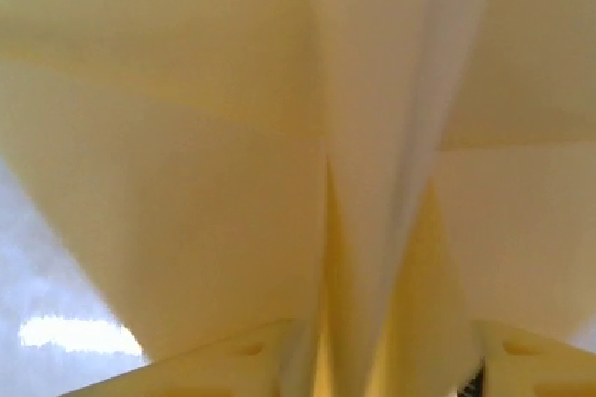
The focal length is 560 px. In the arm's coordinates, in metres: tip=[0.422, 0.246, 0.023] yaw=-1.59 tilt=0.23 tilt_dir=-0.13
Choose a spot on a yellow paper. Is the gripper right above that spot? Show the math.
Yellow paper: at (376, 68)
Where the gripper would land: (384, 317)
Gap right in the picture ~ -0.001 m
Gap up in the picture ~ 0.046 m
Picture right, in the arm's axes = (cos(yaw), sin(yaw)) = (cos(-1.59), sin(-1.59)) = (-0.019, -1.000)
Picture up, in the arm's axes = (-sin(yaw), cos(yaw)) = (1.000, -0.019)
Move = gap right * picture right + gap up * picture up = -0.001 * (-0.019, -1.000) + 0.046 * (1.000, -0.019) = (0.046, 0.000) m
Goal = tip + move = (0.422, 0.246) + (0.046, 0.000) = (0.468, 0.246) m
Distance to move = sqrt(0.046**2 + 0.000**2) = 0.046 m
Lined up (within 0.02 m)? 0.046 >= 0.02, so no
